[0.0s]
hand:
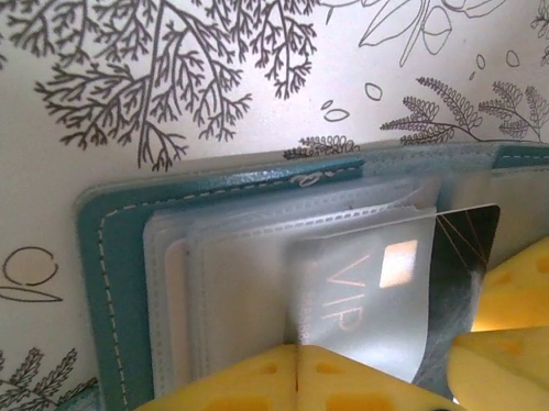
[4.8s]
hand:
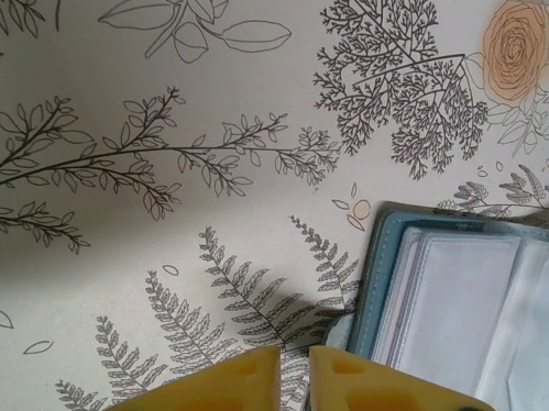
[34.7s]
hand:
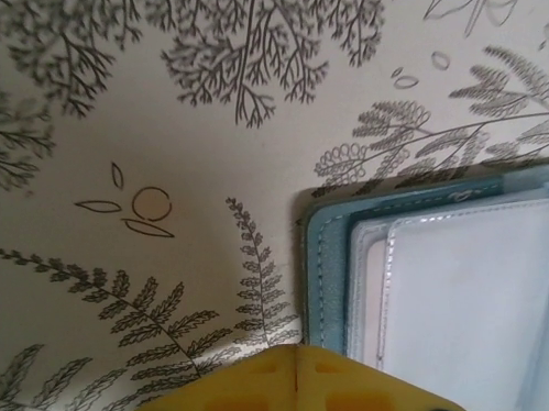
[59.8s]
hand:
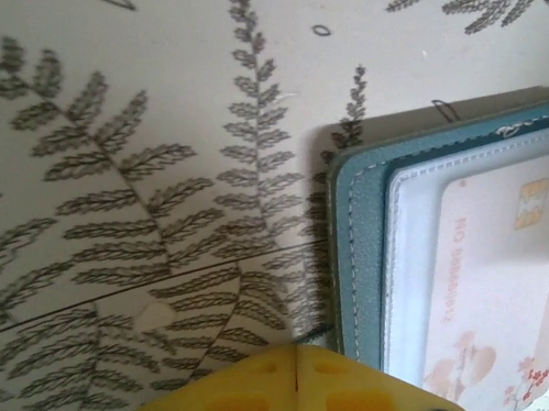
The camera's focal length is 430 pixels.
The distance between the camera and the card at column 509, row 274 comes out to 10.1 centimeters.
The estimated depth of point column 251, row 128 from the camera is 7.1 centimeters.
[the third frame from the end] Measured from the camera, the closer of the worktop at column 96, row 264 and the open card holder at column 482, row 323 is the worktop.
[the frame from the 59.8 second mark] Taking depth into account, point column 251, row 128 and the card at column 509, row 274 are 7.4 centimeters apart.
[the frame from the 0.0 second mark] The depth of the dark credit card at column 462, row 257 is 10.7 centimeters.
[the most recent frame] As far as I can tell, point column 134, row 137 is 6.5 centimeters from the camera.
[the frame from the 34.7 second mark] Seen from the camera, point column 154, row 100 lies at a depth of 8.0 centimeters.
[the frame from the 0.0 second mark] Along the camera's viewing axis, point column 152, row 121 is 7.0 centimeters out.
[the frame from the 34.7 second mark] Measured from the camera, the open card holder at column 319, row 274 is 10.1 centimeters away.
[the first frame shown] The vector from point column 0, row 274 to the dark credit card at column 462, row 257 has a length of 9.9 centimeters.
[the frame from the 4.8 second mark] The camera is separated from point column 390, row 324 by 16.3 centimeters.
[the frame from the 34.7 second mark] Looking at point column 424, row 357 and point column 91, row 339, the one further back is point column 424, row 357.
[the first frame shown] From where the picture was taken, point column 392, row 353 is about 11.0 centimeters away.
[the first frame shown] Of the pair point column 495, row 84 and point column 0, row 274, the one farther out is point column 495, row 84.
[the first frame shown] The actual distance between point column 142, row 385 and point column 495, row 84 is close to 11.1 centimeters.
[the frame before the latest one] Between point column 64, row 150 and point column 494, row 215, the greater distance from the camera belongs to point column 494, row 215.
